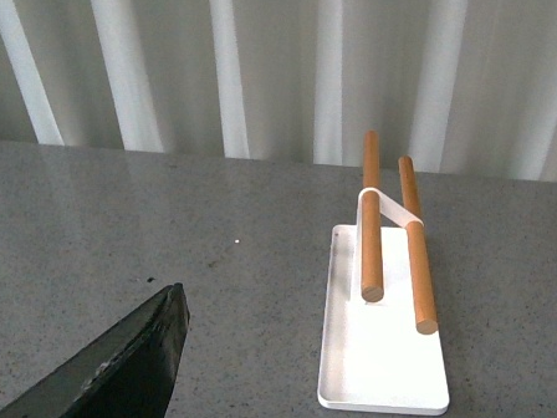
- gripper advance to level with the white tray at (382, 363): 22.1 cm.
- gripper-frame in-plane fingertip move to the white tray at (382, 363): Right by 2.9 cm and down by 26.3 cm.
